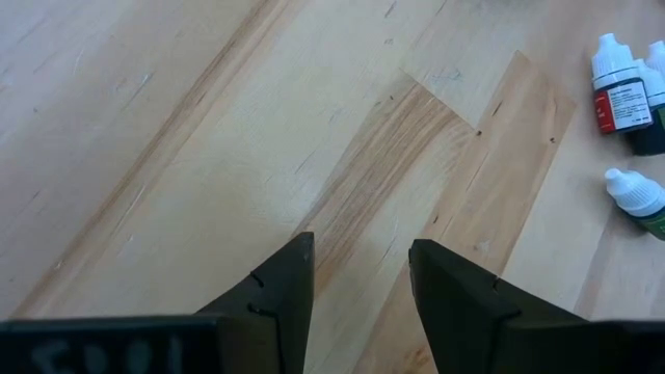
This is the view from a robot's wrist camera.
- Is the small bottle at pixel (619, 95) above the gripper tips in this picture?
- Yes.
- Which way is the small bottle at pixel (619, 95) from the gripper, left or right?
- I'm going with right.
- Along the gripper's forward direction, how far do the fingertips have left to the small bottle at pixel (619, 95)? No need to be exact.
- Looks like 7 centimeters.
